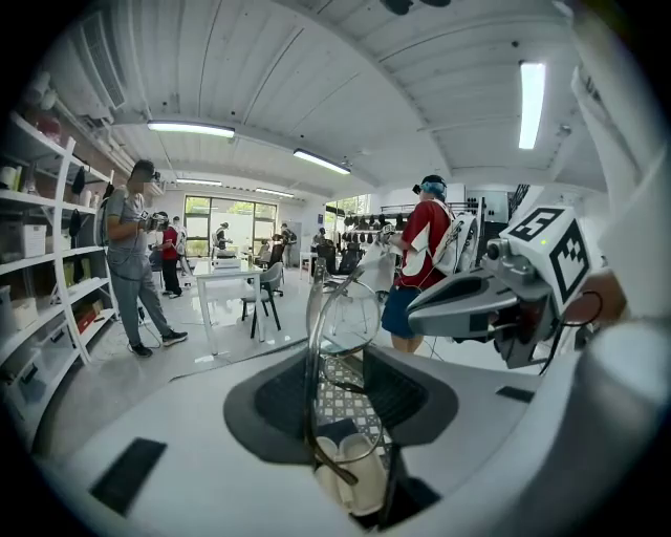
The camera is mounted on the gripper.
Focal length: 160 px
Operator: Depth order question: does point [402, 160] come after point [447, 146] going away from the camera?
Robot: Yes
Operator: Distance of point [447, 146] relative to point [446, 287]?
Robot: Roughly 10.5 ft
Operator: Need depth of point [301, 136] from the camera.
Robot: Roughly 7.2 ft
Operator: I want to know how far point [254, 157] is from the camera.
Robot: Roughly 9.2 ft
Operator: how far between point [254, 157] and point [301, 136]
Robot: Roughly 4.5 ft
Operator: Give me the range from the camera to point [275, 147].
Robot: Roughly 7.1 ft
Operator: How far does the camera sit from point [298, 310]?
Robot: Roughly 8.0 ft
